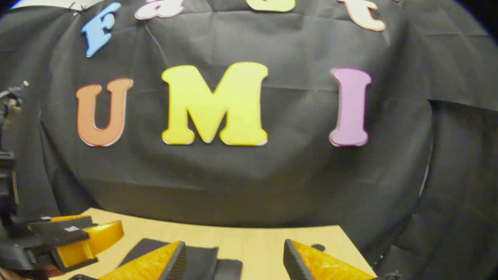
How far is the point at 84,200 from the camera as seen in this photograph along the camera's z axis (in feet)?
1.989

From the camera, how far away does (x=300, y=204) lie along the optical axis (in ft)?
2.251

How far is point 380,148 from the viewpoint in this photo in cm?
66.4

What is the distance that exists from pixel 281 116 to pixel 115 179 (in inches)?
26.44

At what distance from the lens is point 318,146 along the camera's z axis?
2.126 ft

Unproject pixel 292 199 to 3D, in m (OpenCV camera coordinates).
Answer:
(0.160, 0.238, 0.677)

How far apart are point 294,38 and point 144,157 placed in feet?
2.411

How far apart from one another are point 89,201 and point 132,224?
10.03 inches

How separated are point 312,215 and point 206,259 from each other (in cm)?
44.3

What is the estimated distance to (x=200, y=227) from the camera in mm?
659

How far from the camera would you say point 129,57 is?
2.022ft

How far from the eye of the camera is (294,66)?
0.635m

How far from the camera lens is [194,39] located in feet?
2.060

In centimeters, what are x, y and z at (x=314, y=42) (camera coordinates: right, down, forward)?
(24.8, -41.8, 63.6)

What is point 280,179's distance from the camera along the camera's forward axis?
2.146ft

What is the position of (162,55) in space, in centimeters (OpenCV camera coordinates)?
(-30.6, -36.7, 62.8)

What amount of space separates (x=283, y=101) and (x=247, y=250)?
554 mm

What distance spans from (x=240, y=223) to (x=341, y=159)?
0.462m
